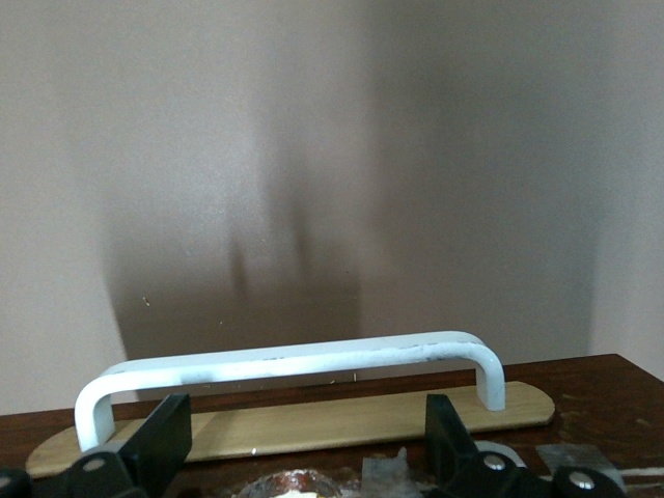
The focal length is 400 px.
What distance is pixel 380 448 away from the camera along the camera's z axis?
15.2 centimetres

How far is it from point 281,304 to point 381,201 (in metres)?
0.103

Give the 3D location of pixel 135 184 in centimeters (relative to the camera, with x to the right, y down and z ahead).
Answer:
(-13.5, -4.7, 27.0)

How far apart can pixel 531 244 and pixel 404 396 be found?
0.580 ft

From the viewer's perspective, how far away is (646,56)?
263 mm

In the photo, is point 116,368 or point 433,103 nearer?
point 116,368

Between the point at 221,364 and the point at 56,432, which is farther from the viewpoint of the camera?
the point at 56,432

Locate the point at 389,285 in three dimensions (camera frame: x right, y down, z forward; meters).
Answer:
(0.040, 0.024, 0.295)

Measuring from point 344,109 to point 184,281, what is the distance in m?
0.164

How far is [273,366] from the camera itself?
0.506 ft

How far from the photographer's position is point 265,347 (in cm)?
30.3

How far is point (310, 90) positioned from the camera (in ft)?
0.851

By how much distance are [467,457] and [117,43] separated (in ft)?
0.949

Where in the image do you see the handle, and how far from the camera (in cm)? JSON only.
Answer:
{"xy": [292, 363], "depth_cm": 15.4}

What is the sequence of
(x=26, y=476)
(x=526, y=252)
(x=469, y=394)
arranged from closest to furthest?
(x=26, y=476) < (x=469, y=394) < (x=526, y=252)

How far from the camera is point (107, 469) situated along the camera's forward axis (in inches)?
4.09

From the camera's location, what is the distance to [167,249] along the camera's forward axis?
28.2cm

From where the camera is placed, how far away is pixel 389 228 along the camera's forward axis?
28.4 centimetres
